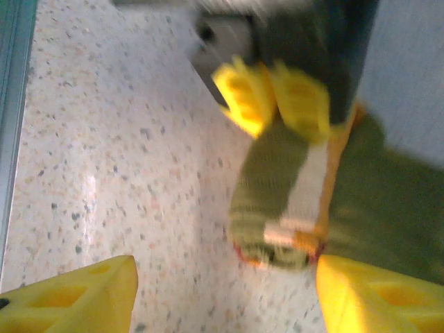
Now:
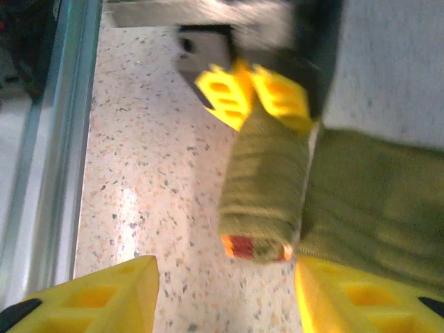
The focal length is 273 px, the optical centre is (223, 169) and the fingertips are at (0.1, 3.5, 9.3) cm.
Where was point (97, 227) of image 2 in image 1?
[32, 219]
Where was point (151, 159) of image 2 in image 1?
[100, 143]
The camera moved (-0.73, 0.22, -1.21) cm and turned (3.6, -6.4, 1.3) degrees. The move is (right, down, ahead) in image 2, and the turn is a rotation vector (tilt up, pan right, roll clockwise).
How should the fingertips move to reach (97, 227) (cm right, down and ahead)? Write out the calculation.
Match in image 1: (32, 219)
Lens distortion: small
Without the rotation = (32, 219) rotated by (-3.6, 6.4, -1.3) degrees = (73, 237)
Shift in x = 73 - 97 = -24 px
Pixels from centre = 73 - 223 = -150 px
Depth = (focal length * move right - pixels from centre * move ahead) / shift = (273 * (-0.73) - (-150) * (-1.21)) / (-24) = (-199.29 - 181.5) / (-24) = -380.79 / (-24) = 15.9 cm
Right of the camera = (x - centre x) * depth / focal length = (97 - 223) * 15.9 / 273 = -7.3 cm
Down from the camera = (y - centre y) * depth / focal length = (227 - 169) * 15.9 / 273 = 3.4 cm
Offset = (right, down, depth) - fingertips = (-7.3, 3.4, 15.9) - (0.1, 3.5, 9.3) = (-7.4, -0.1, 6.6) cm
Between the fingers? no
